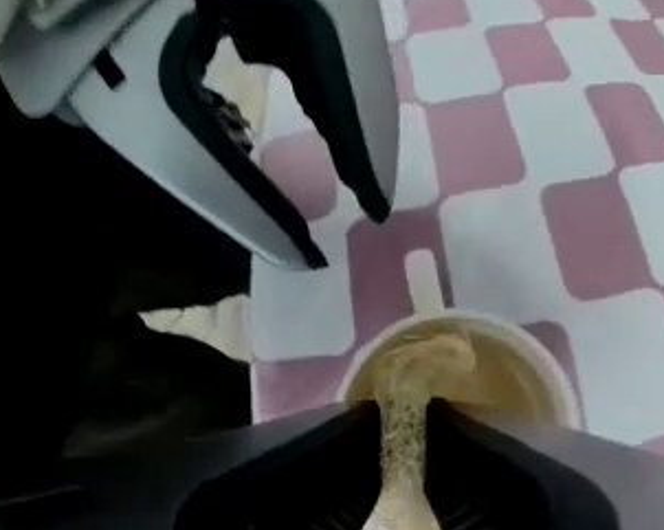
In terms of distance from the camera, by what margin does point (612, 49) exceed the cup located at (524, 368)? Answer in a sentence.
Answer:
Point (612, 49) is farther from the camera than the cup located at (524, 368) by 88 millimeters.
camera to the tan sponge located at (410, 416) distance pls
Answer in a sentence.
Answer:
The range from the camera to the tan sponge located at (410, 416) is 111 millimeters.
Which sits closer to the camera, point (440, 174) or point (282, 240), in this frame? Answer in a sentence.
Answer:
In the comparison between point (440, 174) and point (282, 240), the closer to the camera is point (282, 240).
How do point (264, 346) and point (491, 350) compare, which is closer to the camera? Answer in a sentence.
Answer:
Measured from the camera, the closer of point (264, 346) and point (491, 350) is point (491, 350).
